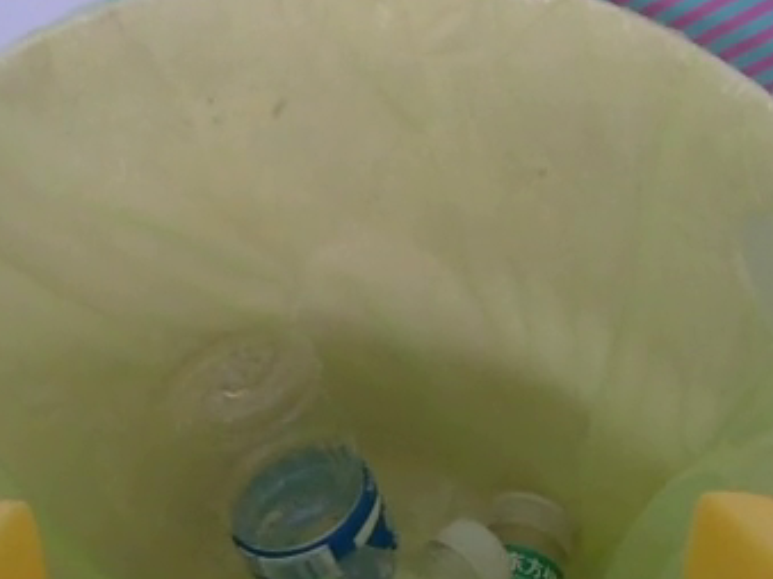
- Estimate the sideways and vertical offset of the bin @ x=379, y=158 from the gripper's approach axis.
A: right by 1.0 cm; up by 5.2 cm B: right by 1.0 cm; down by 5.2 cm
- B
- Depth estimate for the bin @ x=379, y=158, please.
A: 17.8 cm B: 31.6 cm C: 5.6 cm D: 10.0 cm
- B
